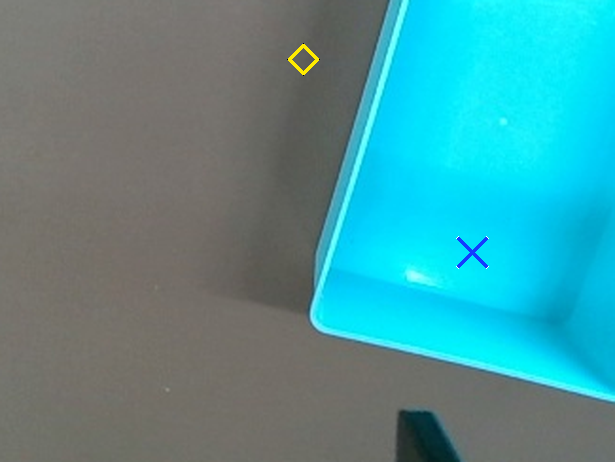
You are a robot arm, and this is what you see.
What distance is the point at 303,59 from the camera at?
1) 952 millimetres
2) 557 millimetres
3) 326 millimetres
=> 2
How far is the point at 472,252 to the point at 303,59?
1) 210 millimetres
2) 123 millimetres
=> 1
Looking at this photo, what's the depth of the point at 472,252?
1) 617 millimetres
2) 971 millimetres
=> 1
